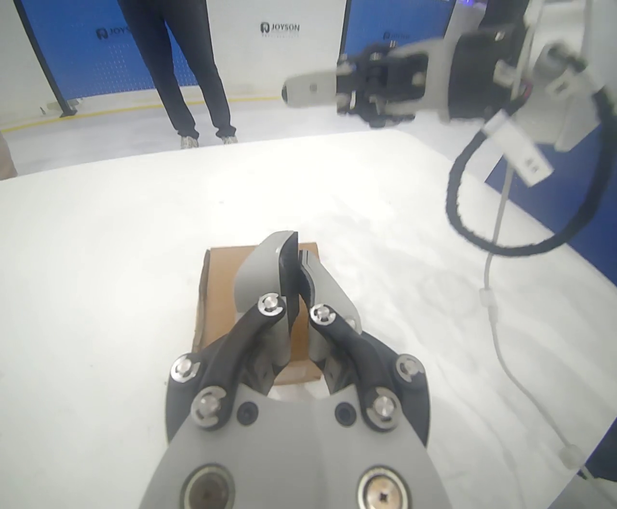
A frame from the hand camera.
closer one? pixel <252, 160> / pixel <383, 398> It looks like pixel <383, 398> is nearer.
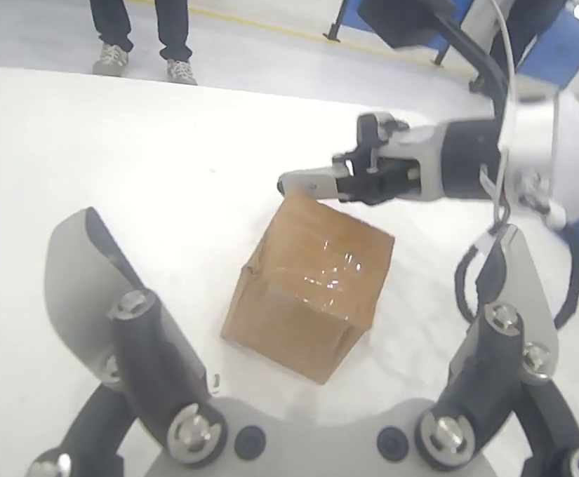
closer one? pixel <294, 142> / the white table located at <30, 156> It looks like the white table located at <30, 156> is nearer.
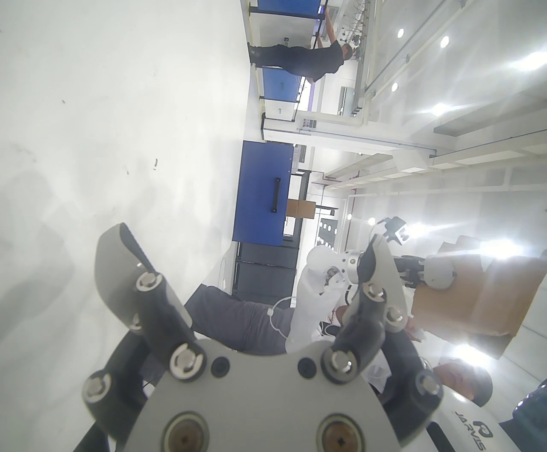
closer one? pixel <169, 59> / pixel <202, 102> It looks like pixel <169, 59> is nearer.
